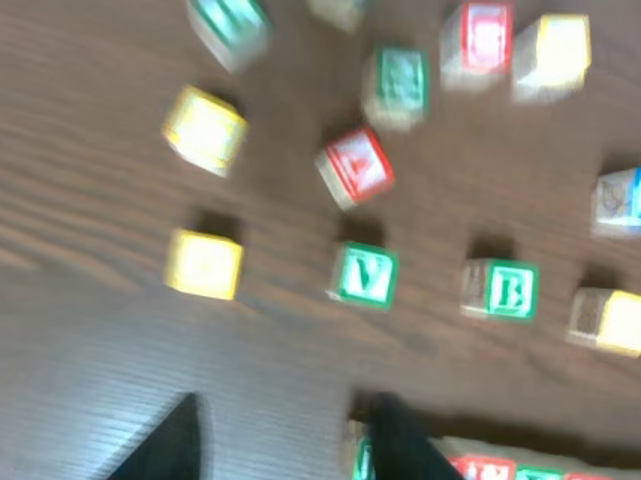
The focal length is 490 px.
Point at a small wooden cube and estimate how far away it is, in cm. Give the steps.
Location: (352, 159)
Edges: (340, 139), (369, 198)
Size in pixels = √((369 - 340)² + (198 - 139)²) = 66 px
Real size ≈ 3.6 cm
Distance = focal length × real size / size in pixels = 490 × 3.6 / 66 = 26.7 cm
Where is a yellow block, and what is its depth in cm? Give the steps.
Location: (628, 320)
Edges: (620, 351), (635, 295)
Size in pixels = √((635 - 620)² + (351 - 295)²) = 58 px
Real size ≈ 3.4 cm
Distance = focal length × real size / size in pixels = 490 × 3.4 / 58 = 28.7 cm
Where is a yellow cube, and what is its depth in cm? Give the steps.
Location: (205, 254)
Edges: (198, 295), (210, 235)
Size in pixels = √((210 - 198)² + (295 - 235)²) = 61 px
Real size ≈ 3.2 cm
Distance = focal length × real size / size in pixels = 490 × 3.2 / 61 = 25.7 cm
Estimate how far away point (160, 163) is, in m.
0.287
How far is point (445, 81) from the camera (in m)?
0.307
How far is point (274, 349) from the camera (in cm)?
29.0
